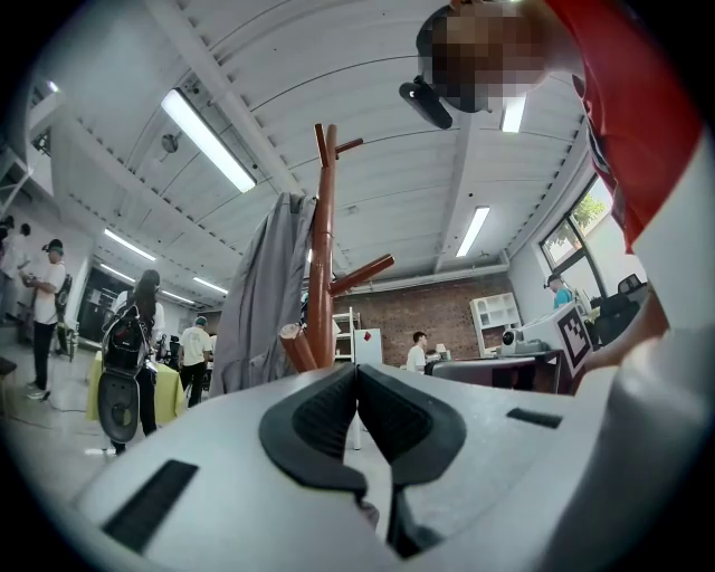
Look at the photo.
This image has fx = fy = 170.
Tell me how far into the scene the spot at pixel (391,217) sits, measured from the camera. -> About 2.401 m
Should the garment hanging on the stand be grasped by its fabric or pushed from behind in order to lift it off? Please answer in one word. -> Grasped
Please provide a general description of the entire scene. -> The photo shows a spacious indoor workspace with long ceiling lights, a brick wall at the back and several people standing or sitting around the room. A wooden stand with a garment hanging from it rises in the middle of the view. The jaws of a gripper are visible in the foreground, and a person in a red top leans in from the upper right.
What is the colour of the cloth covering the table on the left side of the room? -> The cloth covering the table is yellow.
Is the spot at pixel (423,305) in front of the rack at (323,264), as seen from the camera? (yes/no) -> No
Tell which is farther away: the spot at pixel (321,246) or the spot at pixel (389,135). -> The spot at pixel (389,135)
